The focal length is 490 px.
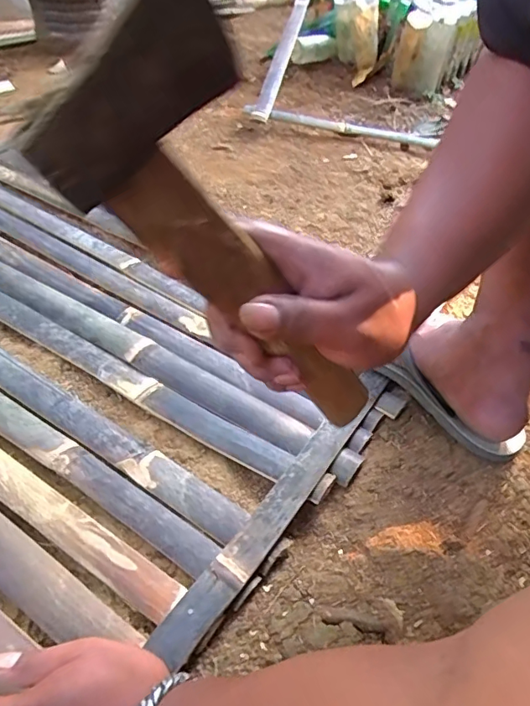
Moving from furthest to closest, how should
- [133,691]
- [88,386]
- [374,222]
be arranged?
[374,222] > [88,386] > [133,691]

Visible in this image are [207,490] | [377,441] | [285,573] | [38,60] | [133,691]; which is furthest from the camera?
[38,60]

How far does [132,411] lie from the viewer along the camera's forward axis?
21.23 inches

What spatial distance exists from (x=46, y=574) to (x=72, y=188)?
1.076 feet

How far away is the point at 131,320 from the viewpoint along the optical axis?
63.4 cm

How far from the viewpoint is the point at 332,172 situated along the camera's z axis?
1040 mm

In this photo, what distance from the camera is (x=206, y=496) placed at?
44.5cm

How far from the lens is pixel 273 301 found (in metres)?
0.25

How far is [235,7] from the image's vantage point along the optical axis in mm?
2282

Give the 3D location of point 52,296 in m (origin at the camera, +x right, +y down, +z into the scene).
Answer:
(-0.270, -0.070, 0.647)

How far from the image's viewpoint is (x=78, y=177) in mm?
179

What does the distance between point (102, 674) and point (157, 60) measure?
31.8 cm

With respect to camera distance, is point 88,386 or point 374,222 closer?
point 88,386

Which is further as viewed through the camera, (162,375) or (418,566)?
(162,375)

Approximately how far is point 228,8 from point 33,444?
239.9 cm

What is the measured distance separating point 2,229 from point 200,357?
1.375 ft

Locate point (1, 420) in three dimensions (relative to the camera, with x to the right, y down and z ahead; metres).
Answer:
(-0.266, 0.070, 0.505)

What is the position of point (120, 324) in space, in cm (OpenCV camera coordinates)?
(-17.6, -3.3, 61.3)

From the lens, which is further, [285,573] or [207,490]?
[207,490]

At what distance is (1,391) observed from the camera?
0.54 metres

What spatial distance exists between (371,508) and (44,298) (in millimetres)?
480

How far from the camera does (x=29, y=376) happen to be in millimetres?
546
